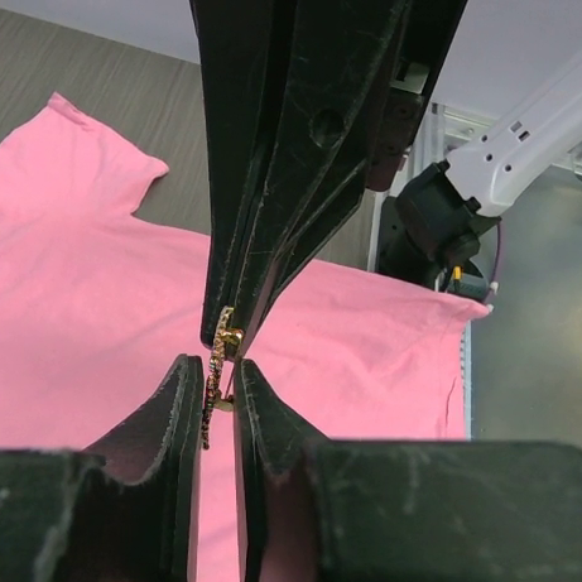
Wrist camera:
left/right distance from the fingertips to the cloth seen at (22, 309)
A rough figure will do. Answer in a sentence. The left/right displacement of the cloth seen at (22, 309) relative to the tool tip is 8 inches left.
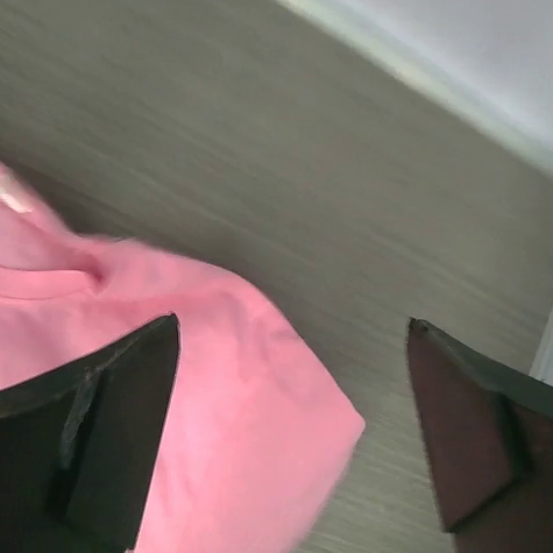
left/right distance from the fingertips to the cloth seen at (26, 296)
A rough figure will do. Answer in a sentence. The left/right displacement of the cloth seen at (26, 296) relative to the tool tip is 7 inches left.
